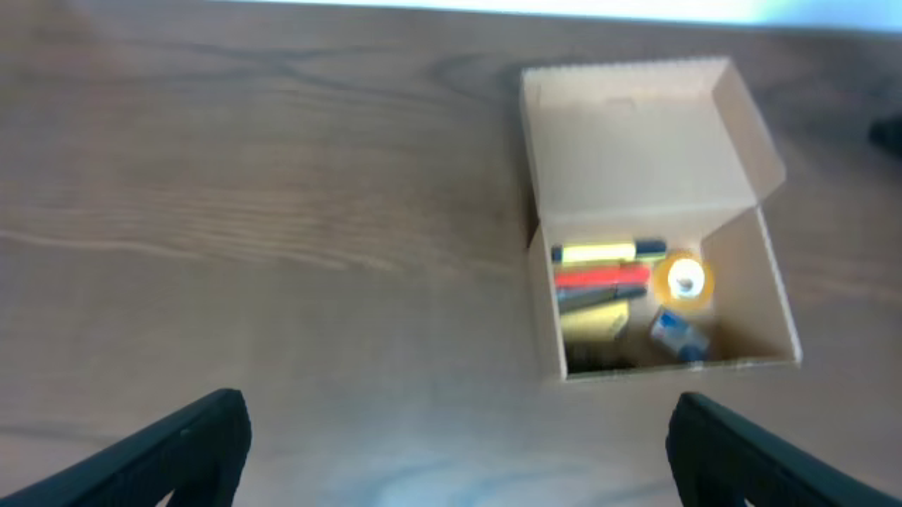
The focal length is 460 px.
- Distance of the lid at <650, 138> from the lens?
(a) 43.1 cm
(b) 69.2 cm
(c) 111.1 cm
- (a)
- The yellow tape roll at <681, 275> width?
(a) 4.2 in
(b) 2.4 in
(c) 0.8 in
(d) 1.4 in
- (b)
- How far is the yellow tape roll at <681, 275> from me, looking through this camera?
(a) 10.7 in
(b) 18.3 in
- (b)
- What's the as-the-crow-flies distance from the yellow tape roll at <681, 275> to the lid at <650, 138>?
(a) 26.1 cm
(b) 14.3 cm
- (b)
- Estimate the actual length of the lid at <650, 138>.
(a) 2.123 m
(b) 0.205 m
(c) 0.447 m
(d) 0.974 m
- (b)
